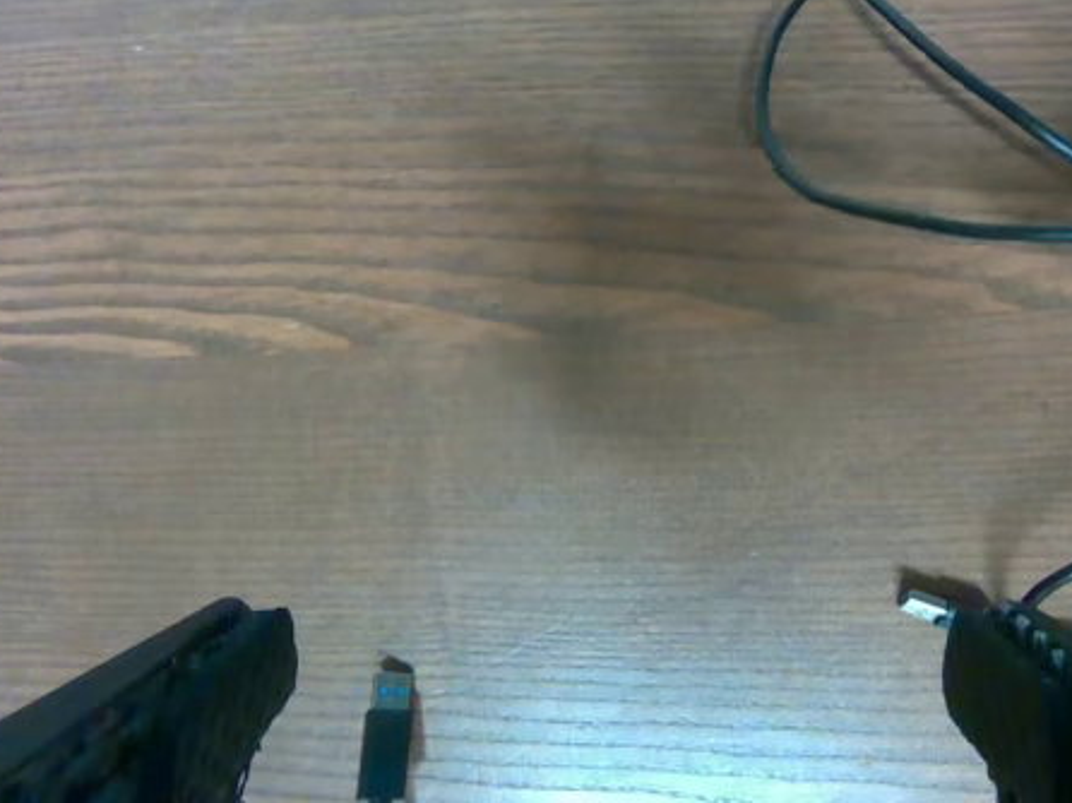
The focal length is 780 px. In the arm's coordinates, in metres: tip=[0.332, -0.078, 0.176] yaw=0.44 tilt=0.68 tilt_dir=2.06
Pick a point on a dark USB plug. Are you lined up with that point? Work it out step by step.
Dark USB plug: at (390, 717)
Where the gripper would land if lowered vertically: (639, 581)
Error right in the image ≈ -0.083 m
Error up in the image ≈ -0.045 m
Image right, in the arm's axes = (cos(yaw), sin(yaw)) = (cos(0.44), sin(0.44)) = (0.905, 0.426)
Image up, in the arm's axes = (-sin(yaw), cos(yaw)) = (-0.426, 0.905)
Move = error right * image right + error up * image up = -0.083 * (0.905, 0.426) + (-0.045) * (-0.426, 0.905) = (-0.056, -0.076) m
Goal = tip + move = (0.332, -0.078) + (-0.056, -0.076) = (0.276, -0.154) m
Distance to move = sqrt((-0.056)^2 + (-0.076)^2) = 0.094 m
Lined up (within 0.02 m)? 0.094 >= 0.02, so no
